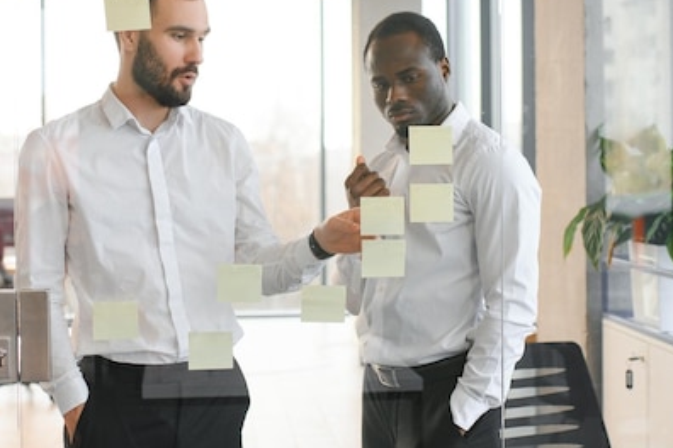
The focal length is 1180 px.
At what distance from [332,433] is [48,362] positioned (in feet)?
2.20

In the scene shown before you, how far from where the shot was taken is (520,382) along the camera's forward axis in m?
2.78

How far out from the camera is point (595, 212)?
2937 mm

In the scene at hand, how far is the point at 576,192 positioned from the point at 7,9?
140 centimetres

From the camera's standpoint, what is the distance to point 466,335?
8.65 ft

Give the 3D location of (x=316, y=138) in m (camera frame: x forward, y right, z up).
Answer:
(2.62, -0.04, 0.19)

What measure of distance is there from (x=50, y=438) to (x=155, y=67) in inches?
32.5

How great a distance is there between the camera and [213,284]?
2.50m

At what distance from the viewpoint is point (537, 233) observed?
2716 mm

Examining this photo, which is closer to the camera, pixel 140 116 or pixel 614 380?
pixel 140 116

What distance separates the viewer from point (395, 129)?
2.59 m

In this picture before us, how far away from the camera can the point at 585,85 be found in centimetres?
290

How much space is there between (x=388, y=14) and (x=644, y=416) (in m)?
1.22

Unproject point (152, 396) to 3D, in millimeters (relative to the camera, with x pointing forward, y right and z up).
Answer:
(2490, -391, -366)

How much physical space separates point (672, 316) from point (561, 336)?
0.40 m

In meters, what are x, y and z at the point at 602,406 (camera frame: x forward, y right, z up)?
(2.93, 0.66, -0.45)

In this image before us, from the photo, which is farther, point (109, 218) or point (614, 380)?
point (614, 380)

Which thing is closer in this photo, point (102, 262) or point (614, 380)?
point (102, 262)

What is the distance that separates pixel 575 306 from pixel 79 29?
4.46 feet

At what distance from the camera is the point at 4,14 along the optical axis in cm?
253

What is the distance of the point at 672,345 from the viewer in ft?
10.0
